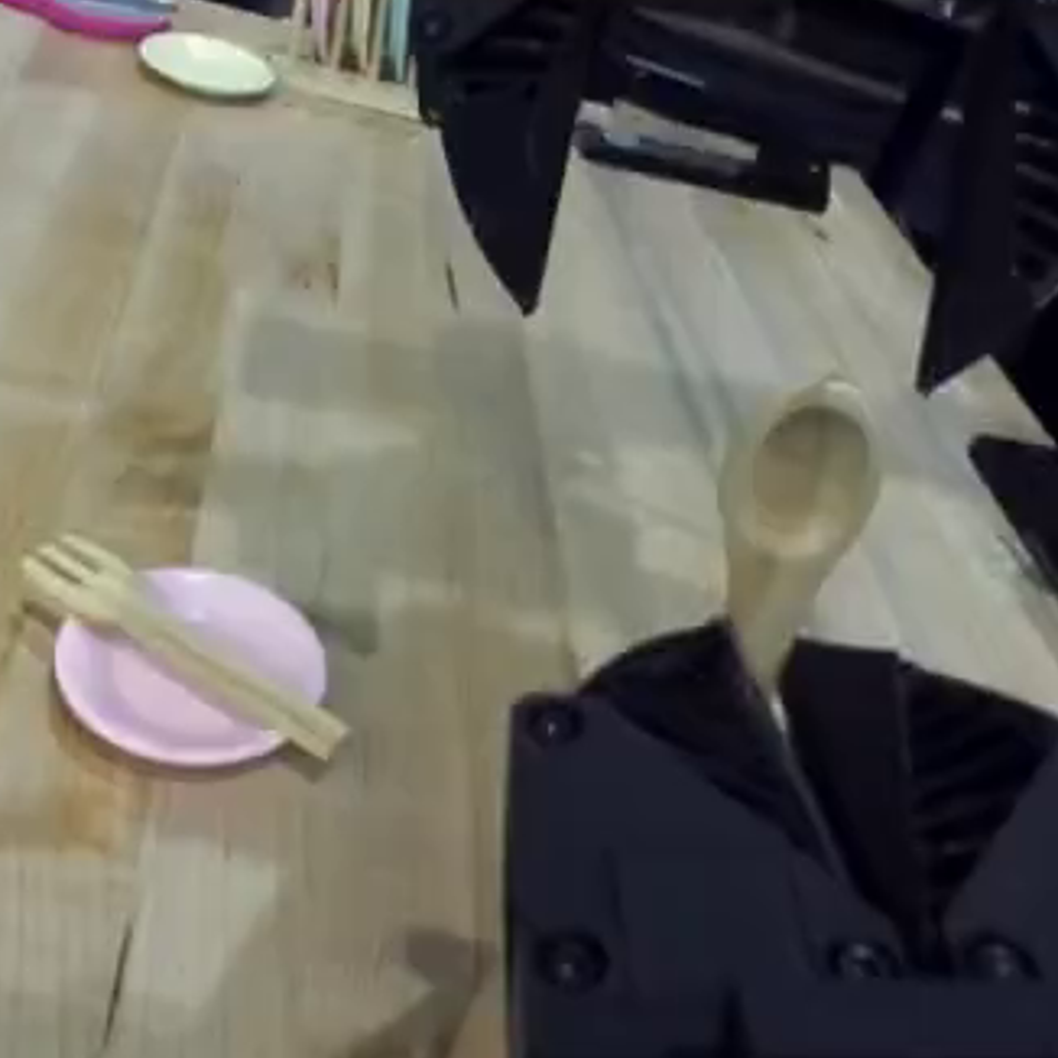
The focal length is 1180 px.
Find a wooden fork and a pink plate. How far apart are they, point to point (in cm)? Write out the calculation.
Wooden fork: pixel (82, 579), depth ≈ 35.6 cm
Pink plate: pixel (124, 696), depth ≈ 34.5 cm
Gap in the image plane ≈ 3.8 cm
Depth gap = 35.6 − 34.5 = 1.1 cm
Total distance = √(gap in the image plane² + depth gap²) = √(3.8² + 1.1²) = 4.0 cm
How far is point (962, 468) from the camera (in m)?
0.606
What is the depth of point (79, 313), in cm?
49.6
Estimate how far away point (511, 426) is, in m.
0.521
